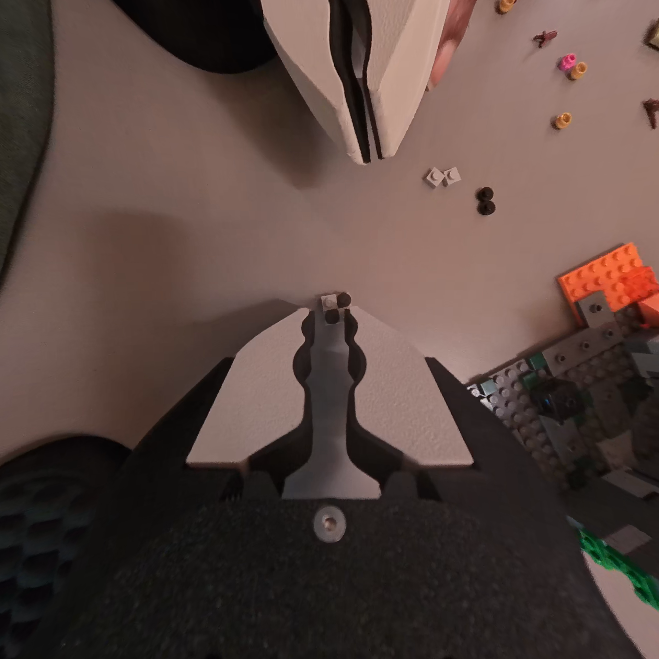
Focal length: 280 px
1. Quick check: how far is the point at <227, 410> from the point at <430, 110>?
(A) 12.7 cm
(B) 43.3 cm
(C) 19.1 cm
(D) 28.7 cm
C
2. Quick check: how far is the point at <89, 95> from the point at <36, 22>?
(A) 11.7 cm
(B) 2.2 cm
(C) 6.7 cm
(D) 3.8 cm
D
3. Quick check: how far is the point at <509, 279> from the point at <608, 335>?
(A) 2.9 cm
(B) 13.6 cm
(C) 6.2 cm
C
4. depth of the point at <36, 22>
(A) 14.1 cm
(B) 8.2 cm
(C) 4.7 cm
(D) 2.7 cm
A
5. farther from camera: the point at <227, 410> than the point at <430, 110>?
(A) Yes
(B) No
B
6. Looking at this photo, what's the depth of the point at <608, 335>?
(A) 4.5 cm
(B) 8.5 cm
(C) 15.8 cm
C
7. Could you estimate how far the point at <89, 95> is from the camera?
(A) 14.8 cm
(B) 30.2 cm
A
